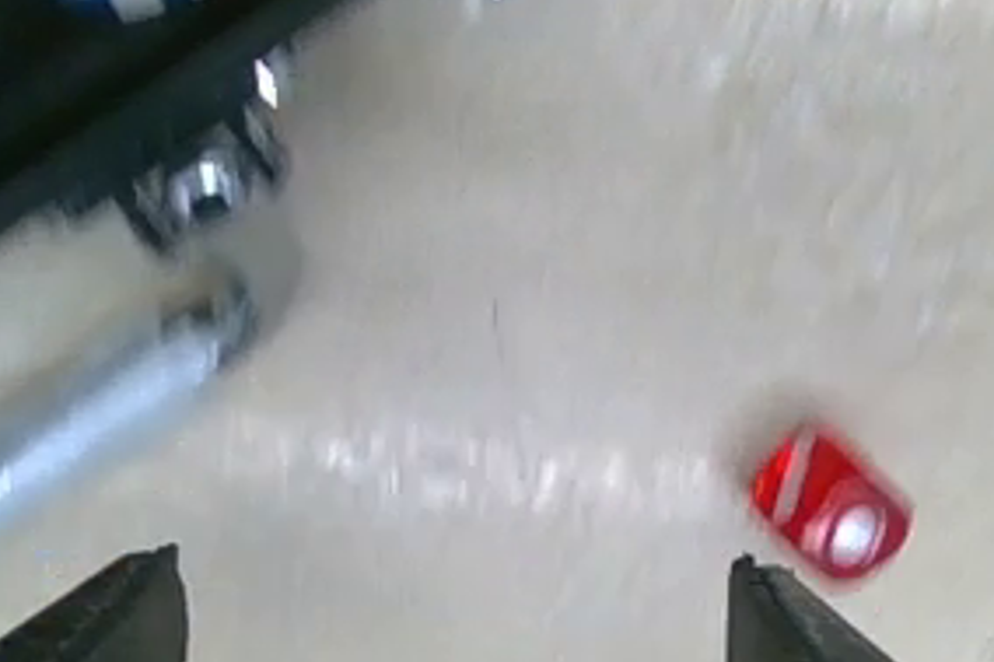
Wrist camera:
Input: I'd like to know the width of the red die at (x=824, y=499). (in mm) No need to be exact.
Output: 17 millimeters.
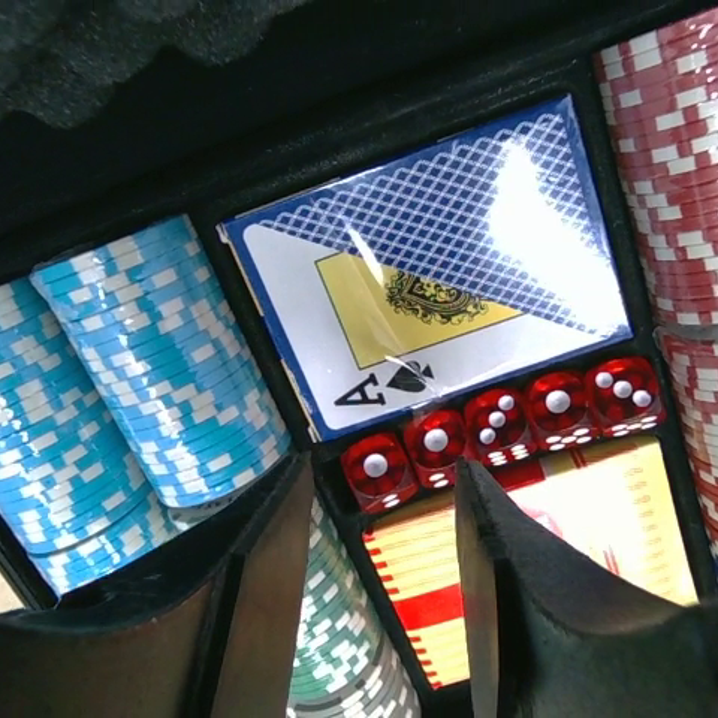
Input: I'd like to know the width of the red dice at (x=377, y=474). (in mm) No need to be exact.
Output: 18 millimeters.
